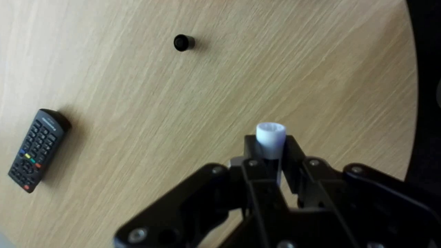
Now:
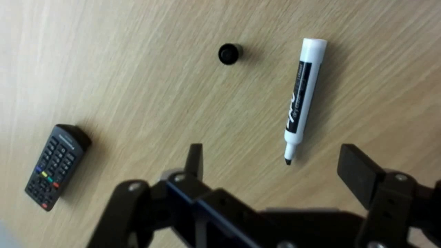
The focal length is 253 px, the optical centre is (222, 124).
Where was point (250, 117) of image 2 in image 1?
[203, 96]
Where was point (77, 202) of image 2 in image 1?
[57, 185]
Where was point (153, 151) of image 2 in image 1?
[125, 130]
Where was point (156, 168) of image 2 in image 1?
[128, 146]
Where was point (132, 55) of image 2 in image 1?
[107, 47]
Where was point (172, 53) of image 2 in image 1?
[140, 45]
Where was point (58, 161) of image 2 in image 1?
[41, 142]
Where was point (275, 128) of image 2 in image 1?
[222, 104]
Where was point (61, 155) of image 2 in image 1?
[43, 136]
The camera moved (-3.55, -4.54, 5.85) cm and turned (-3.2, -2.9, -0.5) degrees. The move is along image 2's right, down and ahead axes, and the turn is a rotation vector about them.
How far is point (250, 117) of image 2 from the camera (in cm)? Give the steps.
In image 1: (203, 96)
Lens distortion: small
With the camera's turn undone = (203, 96) rotated by (3.2, 2.9, 0.5) degrees = (216, 82)
Parallax in y = 82 - 117 = -35 px
Pixels from centre = 82 - 124 = -42 px
Depth = (focal length * move down - pixels from centre * move ahead) / parallax = (253 * (-4.54) - (-42) * 5.85) / (-35) = (-1148.62 - (-245.7)) / (-35) = -902.92 / (-35) = 25.8 cm
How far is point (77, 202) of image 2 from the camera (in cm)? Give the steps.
In image 1: (57, 185)
Lens distortion: small
With the camera's turn undone = (57, 185) rotated by (3.2, 2.9, 0.5) degrees = (76, 167)
Parallax in y = 167 - 202 = -35 px
Pixels from centre = 167 - 124 = 43 px
Depth = (focal length * move down - pixels from centre * move ahead) / parallax = (253 * (-4.54) - 43 * 5.85) / (-35) = (-1148.62 - 251.55) / (-35) = -1400.17 / (-35) = 40.0 cm
